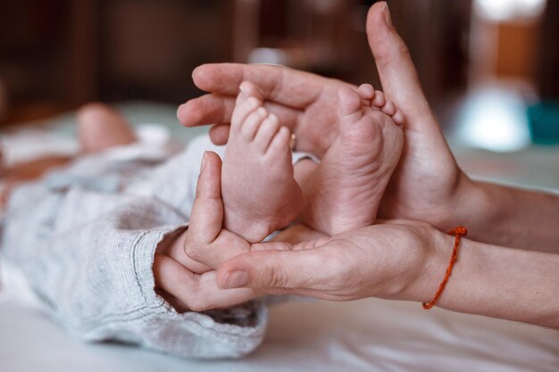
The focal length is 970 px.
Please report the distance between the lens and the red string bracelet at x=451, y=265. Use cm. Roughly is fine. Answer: 50 centimeters.
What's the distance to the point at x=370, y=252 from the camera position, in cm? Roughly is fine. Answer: 47 centimeters.
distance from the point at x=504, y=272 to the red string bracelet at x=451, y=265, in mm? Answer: 29 millimeters.
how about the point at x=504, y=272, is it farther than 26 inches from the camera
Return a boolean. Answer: False
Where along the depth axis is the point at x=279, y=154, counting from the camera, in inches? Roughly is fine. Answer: 18 inches.
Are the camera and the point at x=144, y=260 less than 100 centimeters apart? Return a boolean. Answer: True
